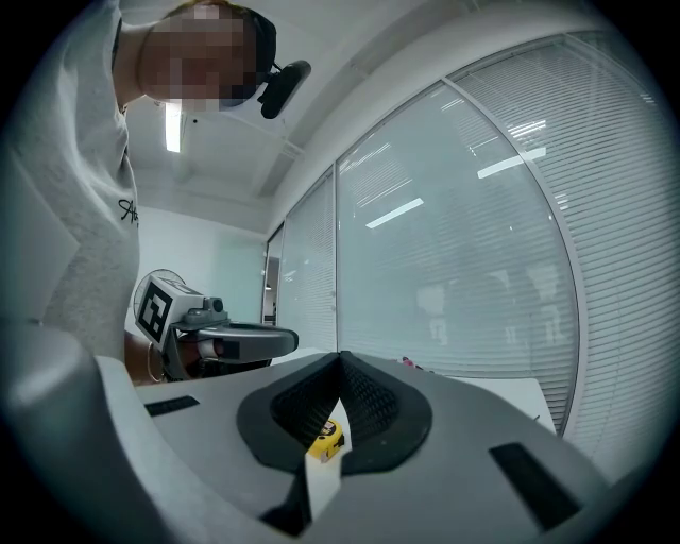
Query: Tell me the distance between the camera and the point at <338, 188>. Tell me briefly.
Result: Close to 46.5 inches.
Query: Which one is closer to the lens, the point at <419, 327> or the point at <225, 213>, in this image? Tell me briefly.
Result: The point at <419, 327>.
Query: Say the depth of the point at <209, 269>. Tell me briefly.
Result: Somewhere near 81.7 inches.
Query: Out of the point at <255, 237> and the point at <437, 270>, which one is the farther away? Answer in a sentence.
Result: The point at <255, 237> is the farther one.
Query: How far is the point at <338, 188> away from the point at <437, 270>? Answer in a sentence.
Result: That's roughly 38.3 inches.
